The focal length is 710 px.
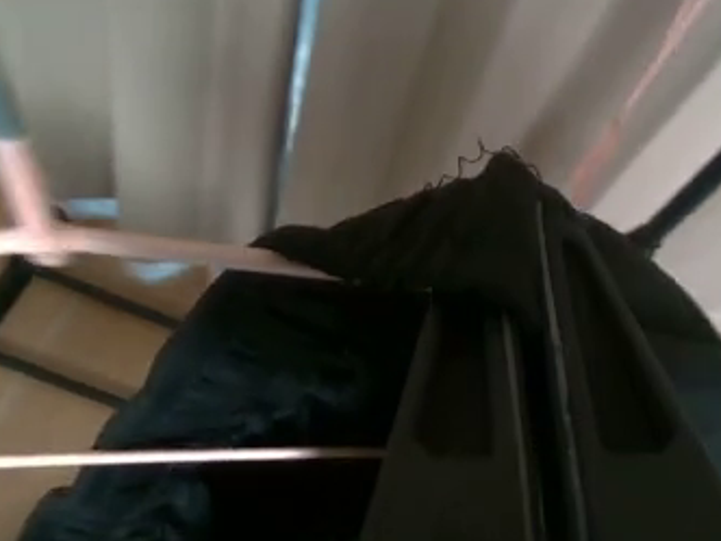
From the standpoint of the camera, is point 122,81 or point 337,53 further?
point 122,81

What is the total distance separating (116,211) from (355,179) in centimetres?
52.6

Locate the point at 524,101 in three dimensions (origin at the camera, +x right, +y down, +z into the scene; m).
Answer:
(0.183, -0.187, 0.750)

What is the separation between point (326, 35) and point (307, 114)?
128 mm

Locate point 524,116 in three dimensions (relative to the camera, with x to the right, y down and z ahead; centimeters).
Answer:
(19.0, -17.6, 77.8)

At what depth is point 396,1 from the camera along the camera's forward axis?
27.63 inches

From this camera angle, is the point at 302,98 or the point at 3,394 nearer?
the point at 302,98

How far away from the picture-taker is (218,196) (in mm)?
1142

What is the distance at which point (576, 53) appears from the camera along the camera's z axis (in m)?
0.684

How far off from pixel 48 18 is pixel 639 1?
72.1 cm

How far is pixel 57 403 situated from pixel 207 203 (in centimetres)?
40.9

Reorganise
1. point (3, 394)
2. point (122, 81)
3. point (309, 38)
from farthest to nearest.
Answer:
point (3, 394)
point (122, 81)
point (309, 38)

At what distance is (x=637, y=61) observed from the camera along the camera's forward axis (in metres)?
0.626

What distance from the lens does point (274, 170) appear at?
999mm

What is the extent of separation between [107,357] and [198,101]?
52.8cm

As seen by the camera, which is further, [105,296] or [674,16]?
[105,296]

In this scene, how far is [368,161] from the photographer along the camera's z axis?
96.1cm

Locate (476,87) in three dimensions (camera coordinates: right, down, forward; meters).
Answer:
(0.123, -0.190, 0.714)

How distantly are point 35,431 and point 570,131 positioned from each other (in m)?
0.957

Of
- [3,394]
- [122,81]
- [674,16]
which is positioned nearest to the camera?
[674,16]

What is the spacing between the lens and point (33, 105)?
113.1 centimetres

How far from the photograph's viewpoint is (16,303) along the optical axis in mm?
1287

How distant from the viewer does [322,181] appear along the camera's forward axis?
3.259 ft
